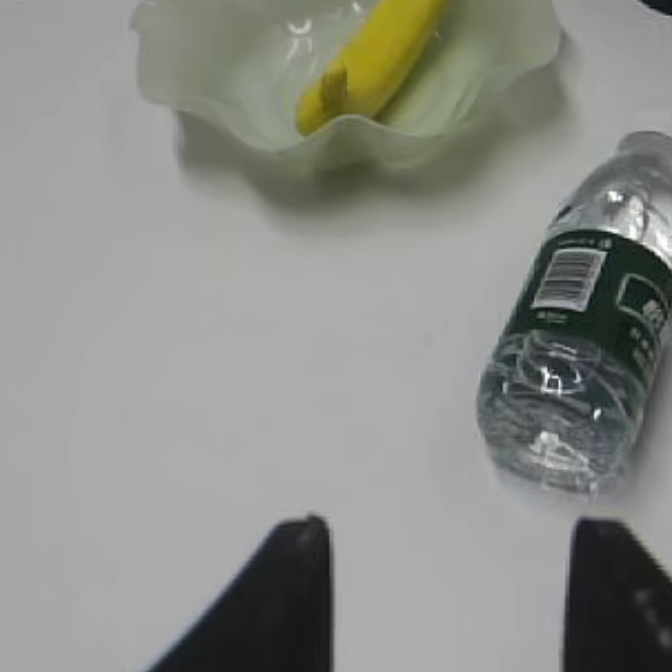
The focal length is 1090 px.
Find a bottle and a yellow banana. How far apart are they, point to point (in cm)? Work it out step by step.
Bottle: at (570, 368), depth: about 37.4 cm
Yellow banana: at (359, 83), depth: about 52.3 cm
Gap in the image plane: about 15.1 cm
Depth gap = 52.3 - 37.4 = 14.9 cm
Distance = sqrt(gap in the image plane^2 + depth gap^2) = sqrt(15.1^2 + 14.9^2) = 21.2 cm
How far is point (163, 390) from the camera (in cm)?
45.6
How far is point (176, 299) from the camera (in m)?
0.49
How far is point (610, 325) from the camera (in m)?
0.38
